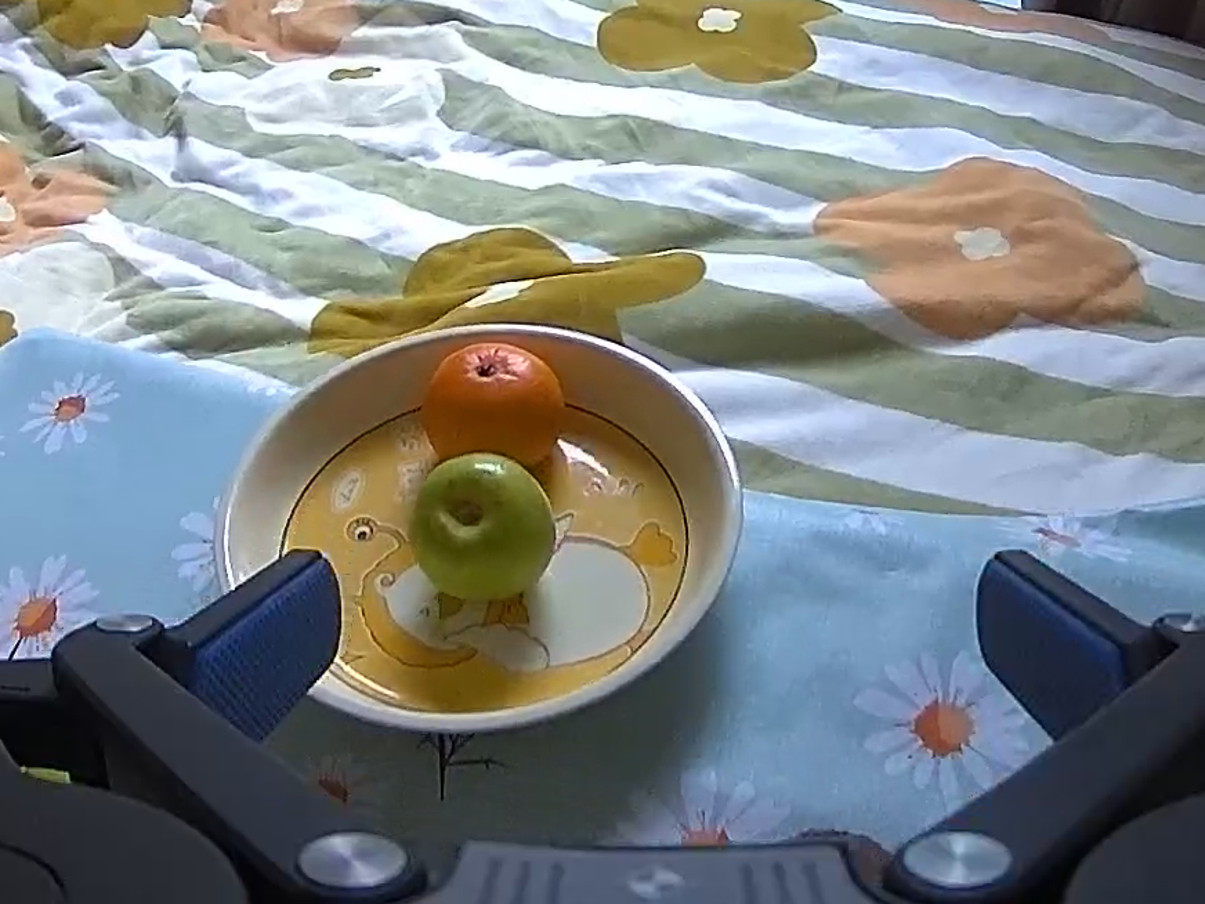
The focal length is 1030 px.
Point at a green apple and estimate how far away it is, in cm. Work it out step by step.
Pixel: (481, 525)
Endpoints: (412, 526), (554, 526)
Apparent span = 554 − 412 = 142 px
True span ≈ 5.1 cm
Distance = focal length × true span / apparent span = 1030 × 5.1 / 142 = 37.0 cm
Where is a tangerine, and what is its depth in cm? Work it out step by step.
Pixel: (488, 400)
Endpoints: (423, 395), (565, 410)
Apparent span = √((565 − 423)² + (410 − 395)²) = 143 px
True span ≈ 5.7 cm
Distance = focal length × true span / apparent span = 1030 × 5.7 / 143 = 41.1 cm
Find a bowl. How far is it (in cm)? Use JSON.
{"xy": [641, 481], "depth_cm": 41.7}
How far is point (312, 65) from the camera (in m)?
1.165
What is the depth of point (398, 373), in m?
0.443
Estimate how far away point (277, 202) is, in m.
0.953
